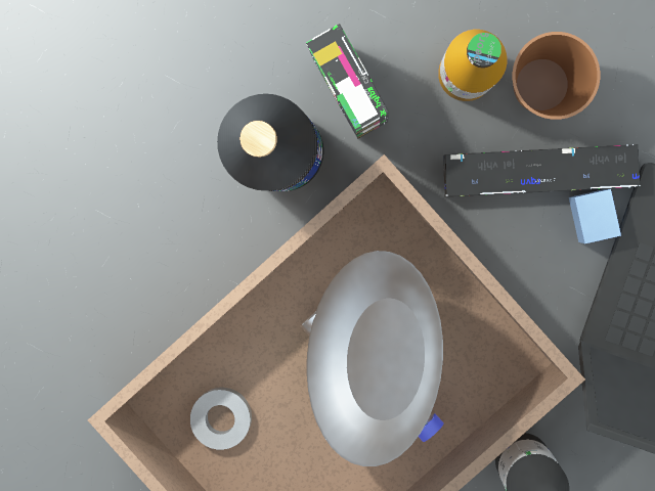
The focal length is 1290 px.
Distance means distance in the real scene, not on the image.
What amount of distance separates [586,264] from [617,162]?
0.118 m

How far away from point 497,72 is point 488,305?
0.283 m

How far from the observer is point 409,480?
1405mm

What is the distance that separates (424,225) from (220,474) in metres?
0.352

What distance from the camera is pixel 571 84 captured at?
1366 mm

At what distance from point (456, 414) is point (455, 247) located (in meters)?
0.221

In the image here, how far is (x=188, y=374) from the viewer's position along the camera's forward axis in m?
1.410

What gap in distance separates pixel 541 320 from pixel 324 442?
27.1 cm

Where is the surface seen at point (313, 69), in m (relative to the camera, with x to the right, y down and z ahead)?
(-0.015, -0.191, 1.394)

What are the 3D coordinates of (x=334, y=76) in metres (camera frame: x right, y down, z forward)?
(0.006, -0.162, 1.230)

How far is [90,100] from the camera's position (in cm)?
140.4

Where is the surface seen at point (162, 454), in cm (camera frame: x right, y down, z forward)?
(-17.7, 22.4, 137.8)

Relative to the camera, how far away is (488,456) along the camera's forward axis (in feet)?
4.212

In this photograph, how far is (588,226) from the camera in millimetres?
1348

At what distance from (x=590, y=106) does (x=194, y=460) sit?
1.893 feet

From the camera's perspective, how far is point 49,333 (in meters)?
1.416

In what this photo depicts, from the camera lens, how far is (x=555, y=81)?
54.40 inches

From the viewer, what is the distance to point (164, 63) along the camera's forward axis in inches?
55.12
